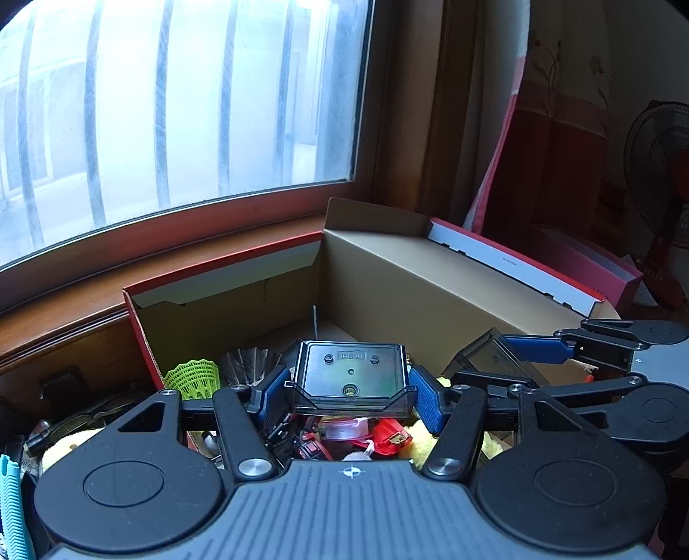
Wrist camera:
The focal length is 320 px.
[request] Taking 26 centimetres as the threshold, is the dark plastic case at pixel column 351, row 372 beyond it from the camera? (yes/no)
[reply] No.
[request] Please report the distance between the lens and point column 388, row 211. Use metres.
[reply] 0.463 metres.
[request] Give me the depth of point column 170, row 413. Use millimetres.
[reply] 78 millimetres.
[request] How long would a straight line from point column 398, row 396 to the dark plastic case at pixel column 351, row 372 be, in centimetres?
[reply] 2.8 centimetres.
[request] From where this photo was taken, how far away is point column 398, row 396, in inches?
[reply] 5.4 inches.
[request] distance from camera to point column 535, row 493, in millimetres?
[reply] 45 millimetres.
